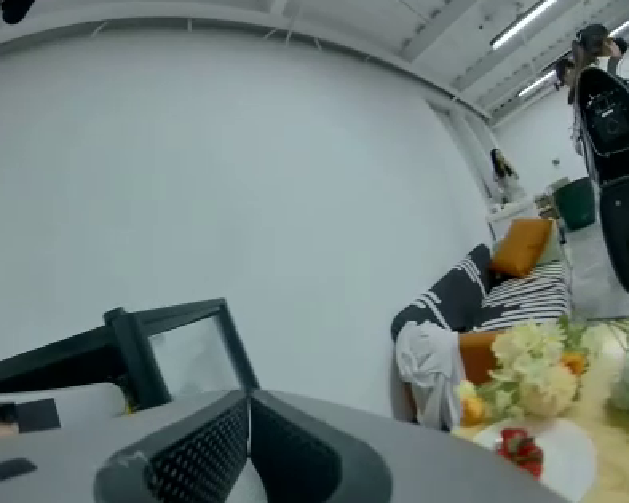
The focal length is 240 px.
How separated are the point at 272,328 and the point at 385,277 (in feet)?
2.164

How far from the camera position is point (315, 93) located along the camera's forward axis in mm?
1465

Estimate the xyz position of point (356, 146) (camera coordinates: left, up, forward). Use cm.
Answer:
(-27.4, 64.0, 147.2)

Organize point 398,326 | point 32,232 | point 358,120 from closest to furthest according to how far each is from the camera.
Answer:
point 32,232
point 398,326
point 358,120

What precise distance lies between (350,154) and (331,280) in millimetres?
796

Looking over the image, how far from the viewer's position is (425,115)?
2531mm

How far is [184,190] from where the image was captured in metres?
0.767

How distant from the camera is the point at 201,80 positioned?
39.56 inches

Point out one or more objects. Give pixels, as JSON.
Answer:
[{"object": "plate", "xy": [569, 462]}]

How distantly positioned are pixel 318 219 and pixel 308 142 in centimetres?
45.4

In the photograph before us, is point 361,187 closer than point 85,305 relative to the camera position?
No

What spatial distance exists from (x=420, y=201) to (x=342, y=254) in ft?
3.028

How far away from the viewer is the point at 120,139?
2.246 feet

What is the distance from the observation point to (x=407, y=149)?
1.883m

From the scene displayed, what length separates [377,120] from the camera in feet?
5.832

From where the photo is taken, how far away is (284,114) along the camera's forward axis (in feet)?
4.004

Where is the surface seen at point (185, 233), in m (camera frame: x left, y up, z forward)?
(0.419, 0.065, 0.721)

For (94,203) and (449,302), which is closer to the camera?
(94,203)
